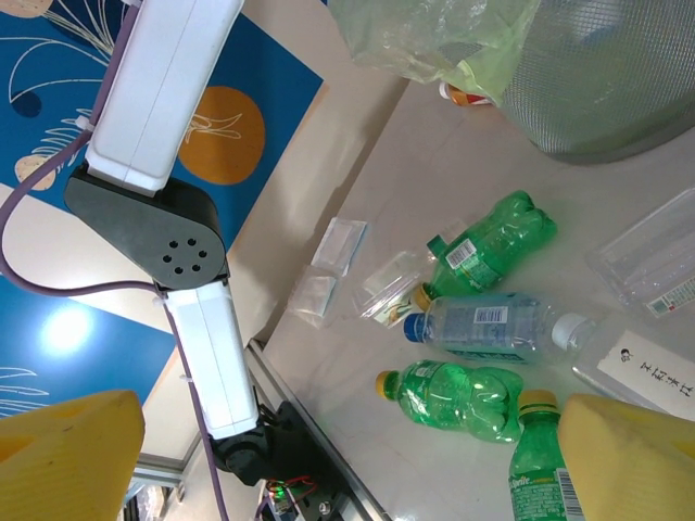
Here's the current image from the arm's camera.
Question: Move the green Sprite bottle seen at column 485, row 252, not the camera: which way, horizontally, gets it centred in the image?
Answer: left

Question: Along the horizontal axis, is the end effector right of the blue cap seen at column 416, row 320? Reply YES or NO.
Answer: NO

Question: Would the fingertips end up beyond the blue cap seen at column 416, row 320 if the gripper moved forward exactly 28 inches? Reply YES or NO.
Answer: YES

